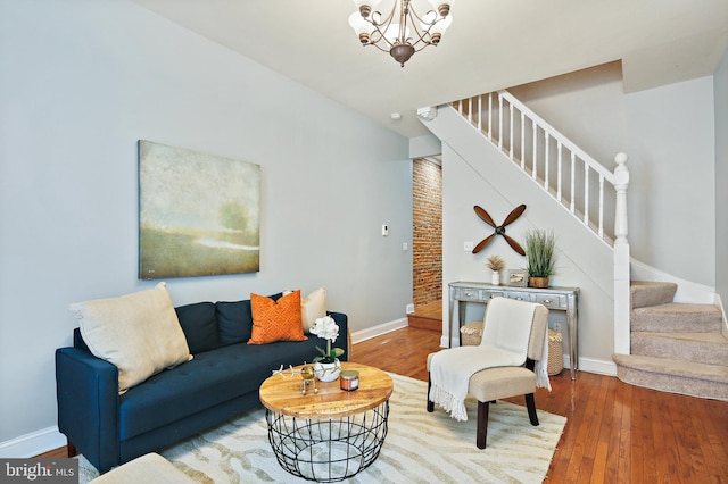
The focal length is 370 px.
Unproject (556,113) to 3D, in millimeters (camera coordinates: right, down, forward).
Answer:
(2494, -1670, 4777)

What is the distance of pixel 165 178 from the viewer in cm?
284

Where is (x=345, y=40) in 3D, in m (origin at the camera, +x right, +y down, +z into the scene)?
(-0.16, -1.68, 3.07)

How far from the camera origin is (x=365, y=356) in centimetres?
420

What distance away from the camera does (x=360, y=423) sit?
260cm

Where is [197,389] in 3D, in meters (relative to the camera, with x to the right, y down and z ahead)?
(-0.99, 0.88, 2.20)

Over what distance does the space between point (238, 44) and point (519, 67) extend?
262 centimetres

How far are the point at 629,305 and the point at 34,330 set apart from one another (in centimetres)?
468

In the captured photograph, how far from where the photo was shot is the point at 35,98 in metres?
2.26

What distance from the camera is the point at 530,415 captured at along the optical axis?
8.37 feet

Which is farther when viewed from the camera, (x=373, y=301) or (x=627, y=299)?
(x=373, y=301)

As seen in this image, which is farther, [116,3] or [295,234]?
[295,234]

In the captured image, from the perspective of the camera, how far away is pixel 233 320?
3.04 meters

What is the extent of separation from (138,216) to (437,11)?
7.98ft

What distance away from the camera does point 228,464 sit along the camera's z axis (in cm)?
210

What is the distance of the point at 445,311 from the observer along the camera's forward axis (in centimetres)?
477

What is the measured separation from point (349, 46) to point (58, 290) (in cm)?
281

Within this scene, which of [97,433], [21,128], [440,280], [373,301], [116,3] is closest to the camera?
[97,433]

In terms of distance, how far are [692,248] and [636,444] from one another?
105 inches

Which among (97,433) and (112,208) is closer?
(97,433)

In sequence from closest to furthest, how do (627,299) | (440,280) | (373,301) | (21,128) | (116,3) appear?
1. (21,128)
2. (116,3)
3. (627,299)
4. (373,301)
5. (440,280)

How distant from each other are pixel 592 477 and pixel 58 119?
379 centimetres

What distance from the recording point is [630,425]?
102 inches
